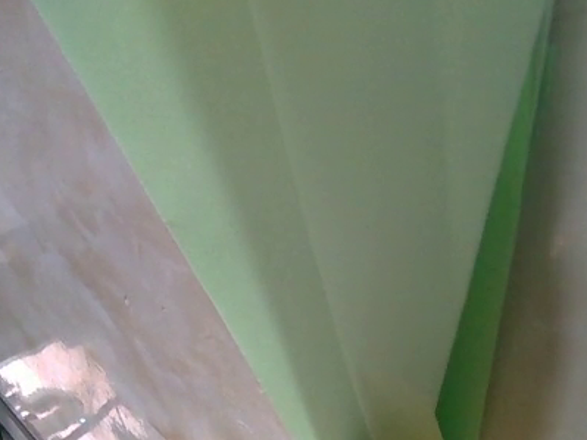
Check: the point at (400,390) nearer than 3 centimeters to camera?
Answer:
No
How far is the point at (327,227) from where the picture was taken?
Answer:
Approximately 7.9 centimeters
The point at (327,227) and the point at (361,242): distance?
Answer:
Approximately 0.6 centimeters
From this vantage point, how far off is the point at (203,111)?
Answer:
Approximately 9.0 centimeters
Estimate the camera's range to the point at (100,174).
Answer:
Approximately 12.6 centimeters
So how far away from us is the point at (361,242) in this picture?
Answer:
Approximately 7.5 centimeters
